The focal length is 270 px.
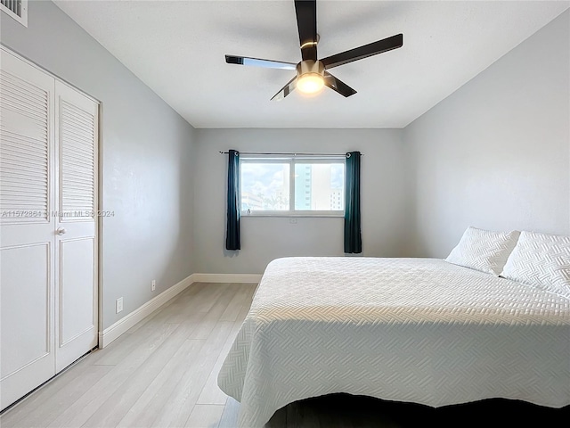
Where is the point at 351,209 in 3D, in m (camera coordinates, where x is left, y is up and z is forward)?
(-1.00, 0.07, 4.00)

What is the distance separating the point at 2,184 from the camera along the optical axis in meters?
1.42

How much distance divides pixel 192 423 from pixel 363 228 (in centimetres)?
332

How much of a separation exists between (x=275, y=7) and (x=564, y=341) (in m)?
2.32

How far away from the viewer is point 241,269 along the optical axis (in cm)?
412

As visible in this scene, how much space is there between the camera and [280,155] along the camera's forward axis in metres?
4.11

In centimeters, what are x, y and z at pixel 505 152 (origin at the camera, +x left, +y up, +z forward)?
(-184, 52, 222)

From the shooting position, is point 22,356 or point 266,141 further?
point 266,141

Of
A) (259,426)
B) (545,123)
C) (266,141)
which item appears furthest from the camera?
(266,141)

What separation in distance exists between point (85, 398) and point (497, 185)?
335cm

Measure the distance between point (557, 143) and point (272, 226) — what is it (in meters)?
3.18

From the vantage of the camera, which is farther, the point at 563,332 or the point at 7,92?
the point at 7,92

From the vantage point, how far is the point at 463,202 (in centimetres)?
275

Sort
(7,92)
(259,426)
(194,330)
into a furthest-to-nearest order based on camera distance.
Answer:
1. (194,330)
2. (7,92)
3. (259,426)

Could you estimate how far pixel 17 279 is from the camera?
59.2 inches

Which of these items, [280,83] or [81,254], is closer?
[81,254]

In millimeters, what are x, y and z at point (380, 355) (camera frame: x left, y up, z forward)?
(-427, -630, 1189)

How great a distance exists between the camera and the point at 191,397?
1.55 meters

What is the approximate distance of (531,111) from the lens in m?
1.97

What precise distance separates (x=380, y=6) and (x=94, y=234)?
2597mm

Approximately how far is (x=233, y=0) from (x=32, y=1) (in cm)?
115

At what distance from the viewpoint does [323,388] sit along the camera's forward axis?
119 centimetres

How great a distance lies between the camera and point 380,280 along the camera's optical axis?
1.81m
